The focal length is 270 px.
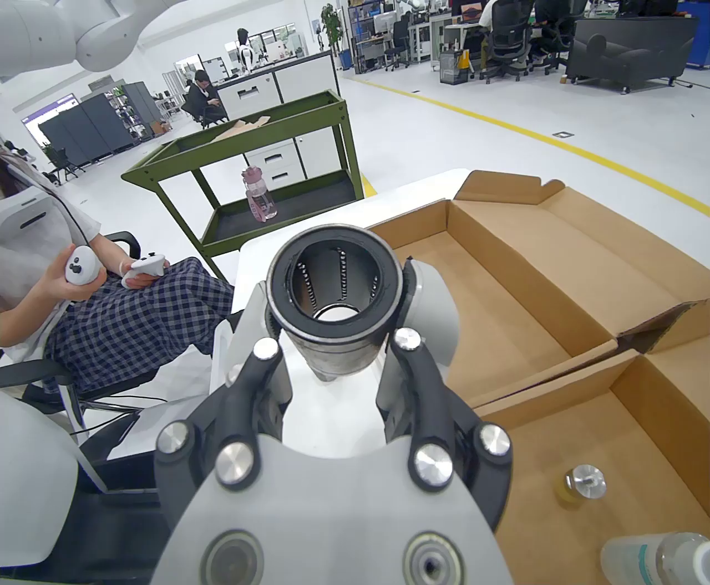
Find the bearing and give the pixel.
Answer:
(333, 294)

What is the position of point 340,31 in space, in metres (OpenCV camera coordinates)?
(-0.045, -4.720, 4.798)

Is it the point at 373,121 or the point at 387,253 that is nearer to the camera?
the point at 387,253

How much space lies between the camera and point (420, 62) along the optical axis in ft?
15.467

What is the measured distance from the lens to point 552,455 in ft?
0.759

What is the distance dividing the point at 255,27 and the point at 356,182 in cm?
611.0

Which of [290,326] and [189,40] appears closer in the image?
[290,326]

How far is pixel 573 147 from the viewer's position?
163.1 centimetres

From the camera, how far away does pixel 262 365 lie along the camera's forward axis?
0.083 metres

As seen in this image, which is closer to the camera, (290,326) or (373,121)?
(290,326)

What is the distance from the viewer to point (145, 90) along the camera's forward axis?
4.580 meters

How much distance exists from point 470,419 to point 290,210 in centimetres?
113.0

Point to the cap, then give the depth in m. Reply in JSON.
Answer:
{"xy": [585, 481], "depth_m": 0.180}

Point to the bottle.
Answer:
(654,560)

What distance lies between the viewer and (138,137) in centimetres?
472.2

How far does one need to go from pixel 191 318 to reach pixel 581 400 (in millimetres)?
661

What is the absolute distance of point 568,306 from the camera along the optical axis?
0.272 m

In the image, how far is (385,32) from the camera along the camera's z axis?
4.487m

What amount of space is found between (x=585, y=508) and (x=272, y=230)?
3.179 feet

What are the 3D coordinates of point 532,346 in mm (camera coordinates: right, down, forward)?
(226, 80, 305)
